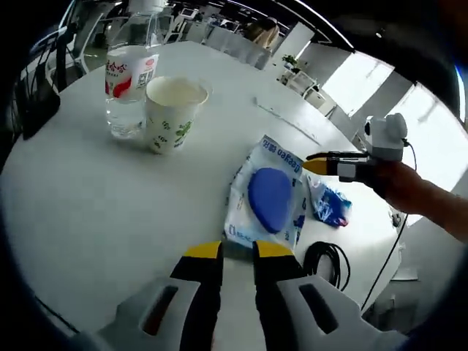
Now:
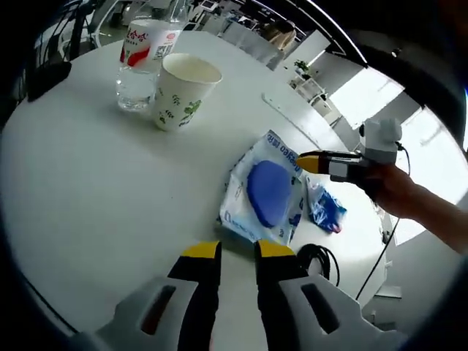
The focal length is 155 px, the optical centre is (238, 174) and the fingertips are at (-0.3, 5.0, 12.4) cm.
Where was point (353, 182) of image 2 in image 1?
[361, 181]
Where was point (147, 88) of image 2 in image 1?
[137, 115]
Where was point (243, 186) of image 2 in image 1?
[244, 197]
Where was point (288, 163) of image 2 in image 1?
[287, 166]
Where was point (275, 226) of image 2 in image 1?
[280, 231]
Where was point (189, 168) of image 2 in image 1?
[189, 187]
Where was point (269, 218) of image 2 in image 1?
[273, 224]
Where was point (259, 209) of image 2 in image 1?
[263, 217]
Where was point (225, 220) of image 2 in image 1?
[230, 234]
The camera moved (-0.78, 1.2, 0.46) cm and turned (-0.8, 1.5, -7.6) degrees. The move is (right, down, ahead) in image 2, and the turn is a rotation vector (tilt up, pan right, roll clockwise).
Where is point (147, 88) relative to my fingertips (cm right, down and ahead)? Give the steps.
Match in image 1: (137, 115)
Lens distortion: too large to triangulate
Depth by eye ~ 13.5 cm
Right of the camera ~ -10.5 cm
Down from the camera ~ -9.8 cm
From the fingertips = (right, down, depth) - fingertips = (-10.5, -9.8, 13.5) - (-0.3, 5.0, 12.4) = (-10.2, -14.8, 1.1) cm
Would closing now pinch that exact spot? no
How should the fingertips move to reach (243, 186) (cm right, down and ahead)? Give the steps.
Match in image 1: (244, 197)
Lens distortion: small
Without the rotation = (244, 197) rotated by (0.8, -1.5, 7.6) degrees = (237, 195)
Parallax in y = 195 - 186 = 9 px, too small to triangulate
Depth by eye ~ 18.8 cm
Right of the camera = (x - centre x) * depth / focal length = (243 - 238) * 18.8 / 155 = 0.6 cm
Down from the camera = (y - centre y) * depth / focal length = (186 - 174) * 18.8 / 155 = 1.5 cm
From the fingertips = (right, down, depth) - fingertips = (0.6, 1.5, 18.8) - (-0.3, 5.0, 12.4) = (0.9, -3.5, 6.4) cm
Would closing now pinch that exact spot? no
